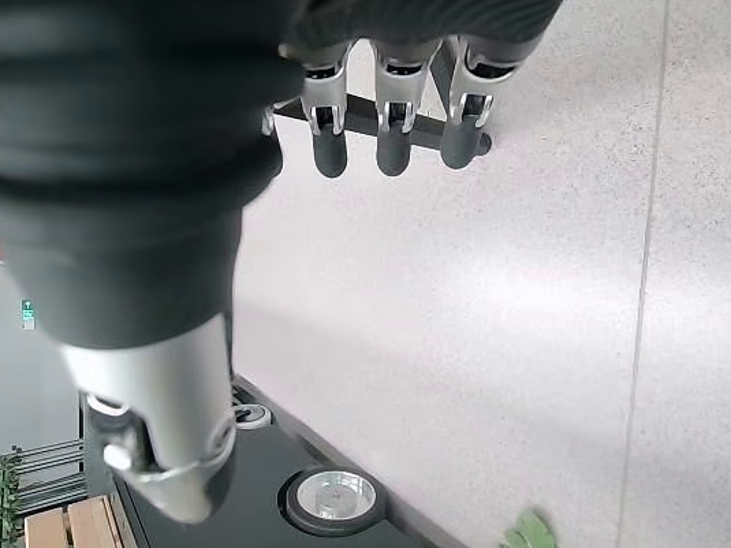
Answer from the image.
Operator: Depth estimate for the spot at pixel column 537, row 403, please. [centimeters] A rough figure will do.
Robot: 54 cm
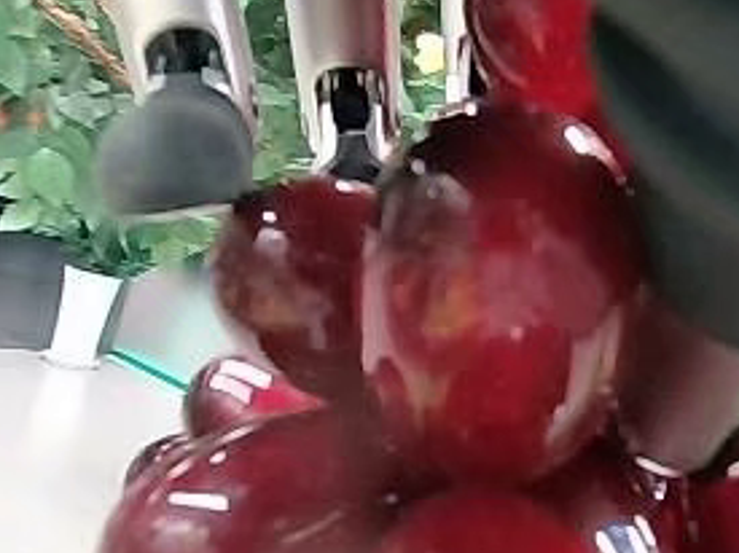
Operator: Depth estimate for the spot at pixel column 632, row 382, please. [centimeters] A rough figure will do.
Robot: 8 cm
